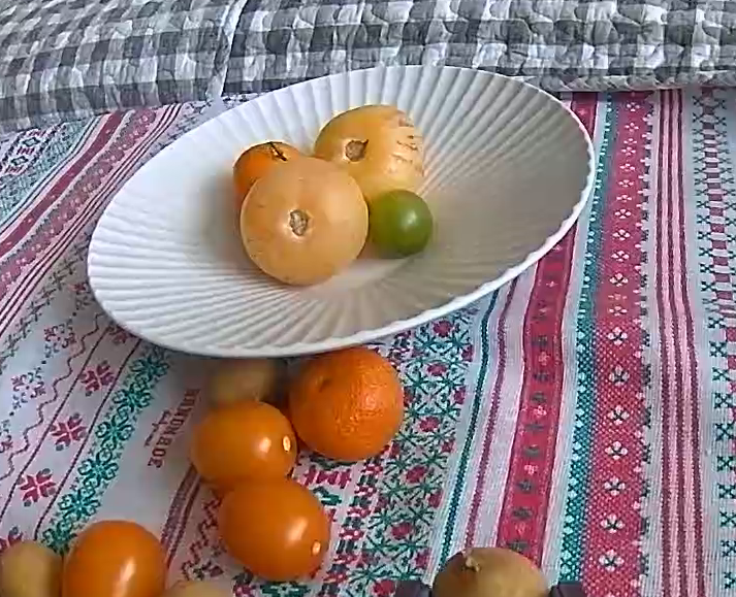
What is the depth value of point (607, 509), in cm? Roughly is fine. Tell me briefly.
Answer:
From the viewpoint of this photo, point (607, 509) is 22 centimeters away.
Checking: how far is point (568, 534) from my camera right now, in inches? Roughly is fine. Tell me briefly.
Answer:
The range from the camera to point (568, 534) is 8 inches.
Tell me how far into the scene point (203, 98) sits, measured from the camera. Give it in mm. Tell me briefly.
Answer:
Point (203, 98) lies at roughly 496 millimeters from the camera.
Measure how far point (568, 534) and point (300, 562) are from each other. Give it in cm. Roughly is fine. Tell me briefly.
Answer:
Measured in 3D, the distance from point (568, 534) to point (300, 562) is 8 centimeters.
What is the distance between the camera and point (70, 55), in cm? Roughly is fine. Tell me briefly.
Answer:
Measured from the camera, point (70, 55) is 53 centimeters away.
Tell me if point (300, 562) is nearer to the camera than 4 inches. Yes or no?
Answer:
no
